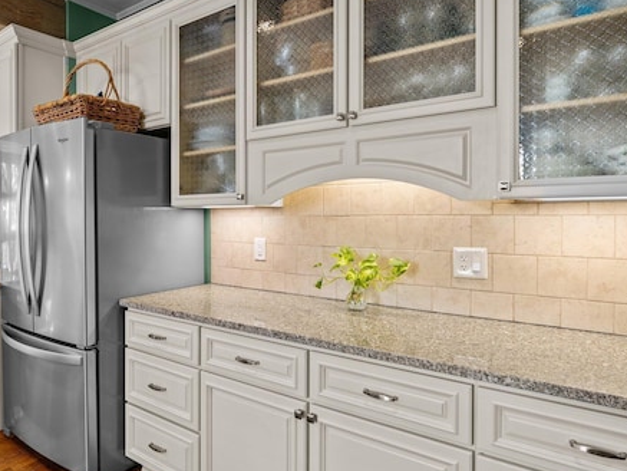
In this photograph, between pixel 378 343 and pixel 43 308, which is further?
pixel 43 308

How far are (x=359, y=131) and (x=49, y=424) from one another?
82.2 inches

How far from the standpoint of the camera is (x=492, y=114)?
4.96 ft

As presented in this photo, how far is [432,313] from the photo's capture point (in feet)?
6.35

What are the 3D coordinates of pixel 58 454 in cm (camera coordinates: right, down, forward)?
(-128, 109, 218)

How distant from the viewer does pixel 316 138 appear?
1868mm

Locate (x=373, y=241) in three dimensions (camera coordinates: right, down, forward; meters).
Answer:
(0.26, 0.03, 2.08)

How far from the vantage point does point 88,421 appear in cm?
206

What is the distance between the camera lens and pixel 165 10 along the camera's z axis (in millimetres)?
2289

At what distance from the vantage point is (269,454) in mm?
1699

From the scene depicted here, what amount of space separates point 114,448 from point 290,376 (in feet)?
3.85

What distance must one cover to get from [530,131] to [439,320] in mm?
763

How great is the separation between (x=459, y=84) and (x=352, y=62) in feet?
1.39

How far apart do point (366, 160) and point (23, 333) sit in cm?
205

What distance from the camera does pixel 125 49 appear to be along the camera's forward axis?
8.16 feet

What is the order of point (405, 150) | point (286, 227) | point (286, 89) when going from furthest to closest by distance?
point (286, 227) → point (286, 89) → point (405, 150)

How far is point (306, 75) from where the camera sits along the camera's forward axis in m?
1.90

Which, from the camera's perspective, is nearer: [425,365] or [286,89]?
[425,365]

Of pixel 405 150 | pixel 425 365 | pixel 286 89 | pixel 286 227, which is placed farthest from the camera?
pixel 286 227

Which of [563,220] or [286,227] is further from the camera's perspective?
[286,227]

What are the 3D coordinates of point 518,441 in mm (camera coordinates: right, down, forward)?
(529, 537, 1259)

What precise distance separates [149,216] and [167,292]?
413 mm

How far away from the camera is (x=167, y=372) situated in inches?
77.5
